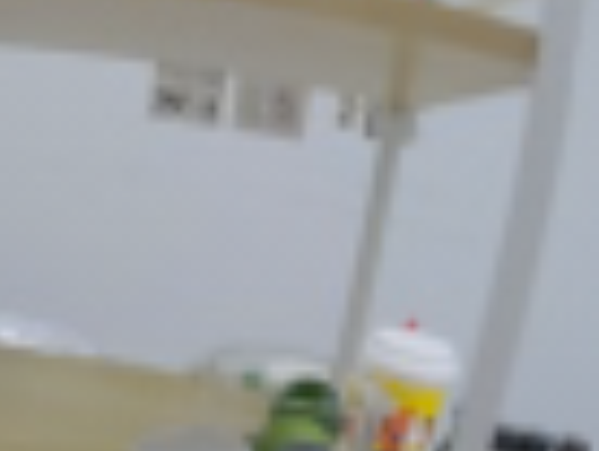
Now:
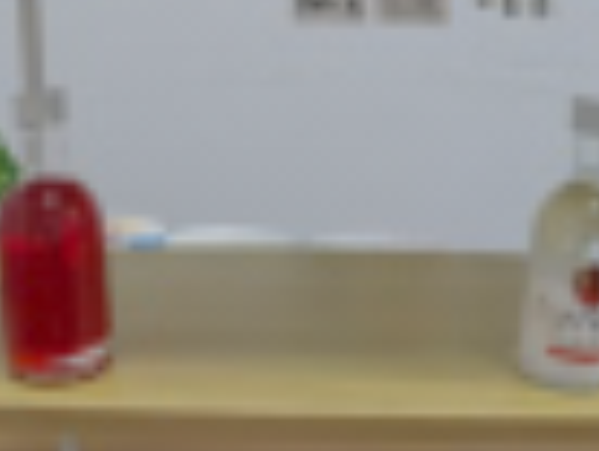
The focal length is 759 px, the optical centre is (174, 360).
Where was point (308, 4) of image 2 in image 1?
[167, 103]
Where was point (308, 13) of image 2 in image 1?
[165, 111]
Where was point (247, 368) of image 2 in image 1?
out of view
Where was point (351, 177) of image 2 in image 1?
[177, 280]
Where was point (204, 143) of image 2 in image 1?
[40, 224]
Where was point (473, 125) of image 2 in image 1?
[309, 245]
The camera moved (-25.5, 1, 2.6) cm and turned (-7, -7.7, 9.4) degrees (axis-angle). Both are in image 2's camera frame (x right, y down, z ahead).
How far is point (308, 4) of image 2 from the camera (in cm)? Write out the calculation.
Same point in image 1: (167, 103)
Lens distortion: too large to triangulate
Depth ~ 180.8 cm
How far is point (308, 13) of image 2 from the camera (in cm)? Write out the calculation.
Same point in image 1: (165, 111)
Lens distortion: too large to triangulate
Depth ~ 181.9 cm
